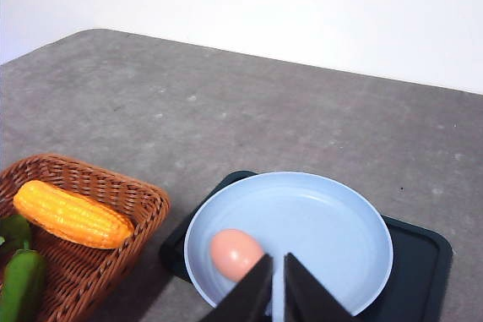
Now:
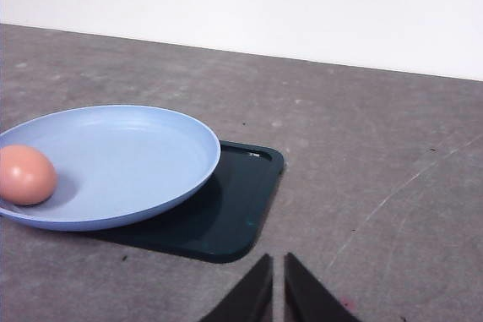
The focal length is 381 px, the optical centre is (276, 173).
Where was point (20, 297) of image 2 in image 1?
out of view
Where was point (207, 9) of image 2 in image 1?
[359, 35]
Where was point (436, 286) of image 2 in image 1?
out of view
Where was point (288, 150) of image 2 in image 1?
[453, 233]
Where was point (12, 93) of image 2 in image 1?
[190, 136]
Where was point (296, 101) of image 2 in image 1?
[456, 157]
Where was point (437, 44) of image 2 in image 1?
out of view
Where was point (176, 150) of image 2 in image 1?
[344, 228]
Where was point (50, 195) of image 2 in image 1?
hidden
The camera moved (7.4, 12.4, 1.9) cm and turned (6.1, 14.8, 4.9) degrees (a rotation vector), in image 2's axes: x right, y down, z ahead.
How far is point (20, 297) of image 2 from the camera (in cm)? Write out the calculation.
In image 1: out of view, so can't triangulate
Estimated depth ~ 24.3 cm
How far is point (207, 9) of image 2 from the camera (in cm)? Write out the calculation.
In image 1: (359, 35)
Lens distortion: small
With the camera's turn undone = (359, 35) rotated by (-6.1, -14.8, -4.9) degrees = (249, 79)
Disparity in y = 79 - 9 = 70 px
Pixels from centre = 79 - 173 = -94 px
Depth = (focal length * move down - pixels from centre * move ahead) / disparity = (381 * 12.4 - (-94) * 1.9) / 70 = (4724.4 - (-178.6)) / 70 = 4903 / 70 = 70.0 cm
